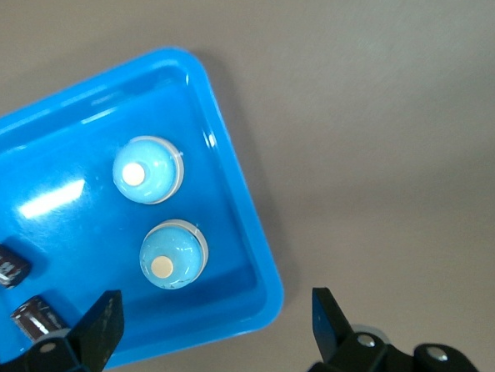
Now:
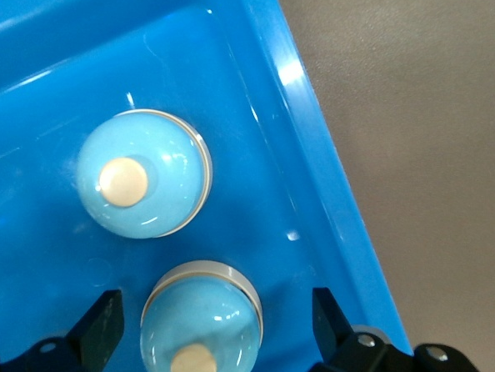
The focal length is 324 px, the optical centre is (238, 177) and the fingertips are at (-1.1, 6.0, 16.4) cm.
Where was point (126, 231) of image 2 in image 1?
[135, 198]
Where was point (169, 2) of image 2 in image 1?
[163, 83]
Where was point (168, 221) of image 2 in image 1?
[156, 195]
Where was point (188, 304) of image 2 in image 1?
[164, 239]
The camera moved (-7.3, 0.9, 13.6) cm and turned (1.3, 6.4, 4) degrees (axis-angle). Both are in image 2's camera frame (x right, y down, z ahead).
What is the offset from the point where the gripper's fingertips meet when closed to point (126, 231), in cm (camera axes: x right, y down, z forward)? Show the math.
Same point in image 1: (135, 198)
Lens distortion: small
With the camera's turn undone = (135, 198) rotated by (-1.3, -6.4, -4) degrees = (95, 215)
Shift in x = 95 − 126 = -31 px
Pixels from centre = 95 − 238 = -143 px
Depth = (focal length × move right − pixels from centre × move ahead) ÷ shift = (324 × (-7.3) − (-143) × 13.6) ÷ (-31) = (-2365.2 − (-1944.8)) ÷ (-31) = -420.4 ÷ (-31) = 13.6 cm
Right of the camera = (x − centre x) × depth ÷ focal length = (126 − 238) × 13.6 ÷ 324 = -4.7 cm
Down from the camera = (y − centre y) × depth ÷ focal length = (231 − 177) × 13.6 ÷ 324 = 2.3 cm
From the fingertips = (right, down, depth) − fingertips = (-4.7, 2.3, 13.6) − (-1.1, 6.0, 16.4) = (-3.6, -3.7, -2.8) cm
Would closing now pinch that exact spot? no
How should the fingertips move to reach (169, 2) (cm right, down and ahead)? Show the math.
Same point in image 1: (163, 83)
Lens distortion: small
With the camera's turn undone = (163, 83) rotated by (-1.3, -6.4, -4) degrees = (118, 95)
Shift in y = 95 − 2 = 93 px
Pixels from centre = 95 − 177 = -82 px
Depth = (focal length × move down − pixels from centre × move ahead) ÷ shift = (324 × 0.9 − (-82) × 13.6) ÷ 93 = (291.6 − (-1115.2)) ÷ 93 = 1406.8 ÷ 93 = 15.1 cm
Right of the camera = (x − centre x) × depth ÷ focal length = (169 − 238) × 15.1 ÷ 324 = -3.2 cm
Down from the camera = (y − centre y) × depth ÷ focal length = (2 − 177) × 15.1 ÷ 324 = -8.2 cm
From the fingertips = (right, down, depth) − fingertips = (-3.2, -8.2, 15.1) − (-1.1, 6.0, 16.4) = (-2.1, -14.2, -1.3) cm
Would closing now pinch that exact spot? no
